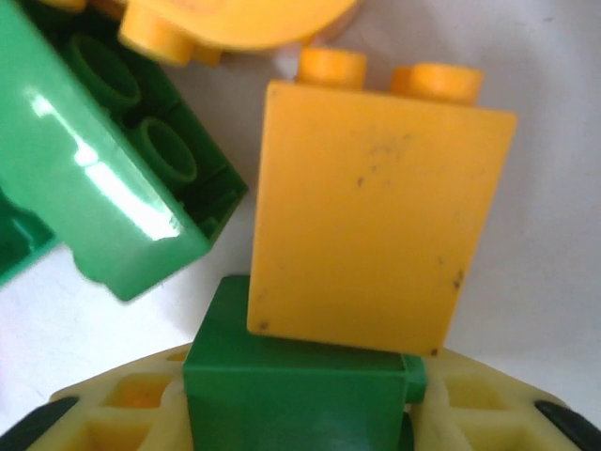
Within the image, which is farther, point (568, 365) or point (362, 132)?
point (568, 365)

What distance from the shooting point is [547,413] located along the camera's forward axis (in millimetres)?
58

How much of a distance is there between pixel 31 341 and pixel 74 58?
0.09 metres

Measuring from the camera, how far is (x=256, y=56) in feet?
0.24

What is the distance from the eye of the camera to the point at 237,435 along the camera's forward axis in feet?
0.20

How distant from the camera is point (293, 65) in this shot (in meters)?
0.07

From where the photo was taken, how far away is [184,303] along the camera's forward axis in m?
0.10

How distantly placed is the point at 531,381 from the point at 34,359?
0.461 ft

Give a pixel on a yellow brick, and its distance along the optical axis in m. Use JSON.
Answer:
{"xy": [371, 216], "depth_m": 0.051}

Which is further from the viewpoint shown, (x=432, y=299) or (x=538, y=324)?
(x=538, y=324)

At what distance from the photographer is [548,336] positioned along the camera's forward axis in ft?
0.30

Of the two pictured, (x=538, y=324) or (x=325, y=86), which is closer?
(x=325, y=86)

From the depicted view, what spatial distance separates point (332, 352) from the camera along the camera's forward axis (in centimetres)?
6.0

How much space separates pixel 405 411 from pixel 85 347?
8.9cm

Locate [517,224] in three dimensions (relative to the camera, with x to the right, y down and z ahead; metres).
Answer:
(0.049, 0.000, 0.082)

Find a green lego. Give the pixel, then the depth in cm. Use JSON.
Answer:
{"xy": [296, 395], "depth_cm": 5.7}

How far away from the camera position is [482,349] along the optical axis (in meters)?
0.10

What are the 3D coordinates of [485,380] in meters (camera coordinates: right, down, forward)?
(0.035, 0.029, 0.068)

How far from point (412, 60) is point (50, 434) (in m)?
0.09
